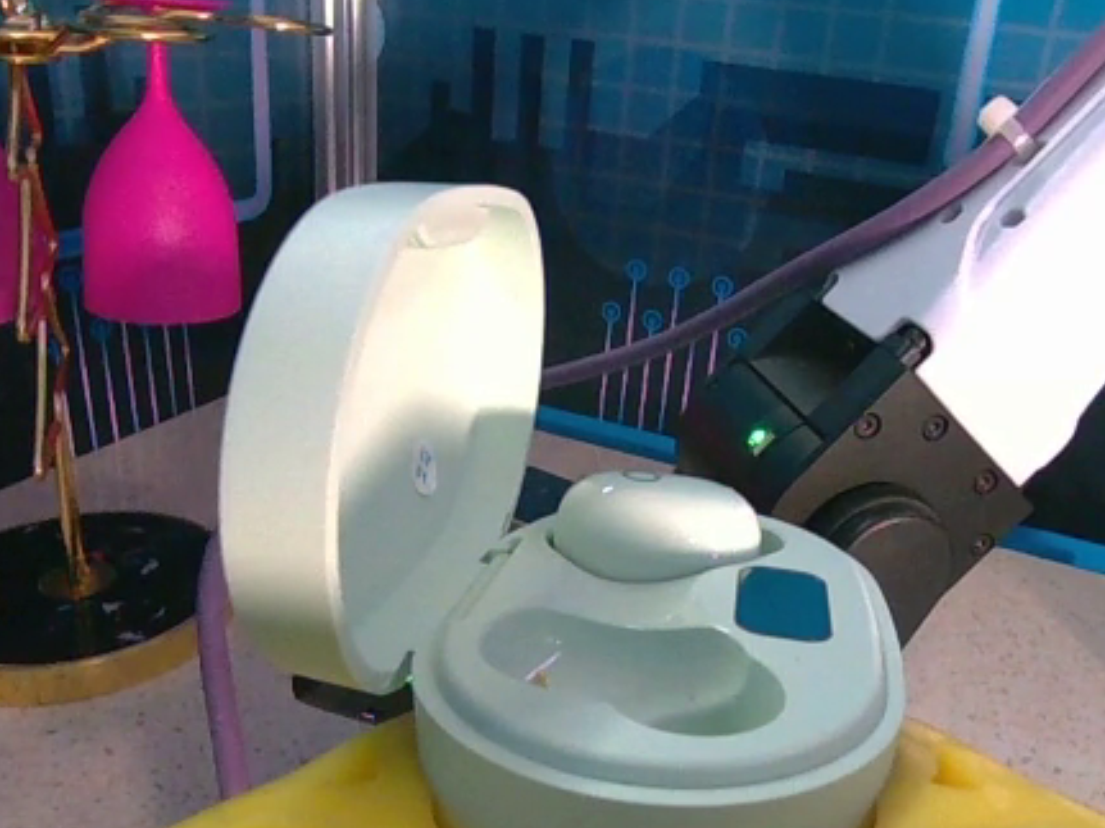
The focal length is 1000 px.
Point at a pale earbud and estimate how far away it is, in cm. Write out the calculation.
Location: (657, 524)
Endpoints: (555, 524), (760, 532)
Apparent span = √((760 - 555)² + (532 - 524)²) = 205 px
Real span ≈ 1.8 cm
Depth = focal length × real span / apparent span = 1000 × 1.8 / 205 = 8.8 cm
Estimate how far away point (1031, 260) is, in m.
0.23
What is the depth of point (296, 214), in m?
0.84
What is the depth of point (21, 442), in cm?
65.2
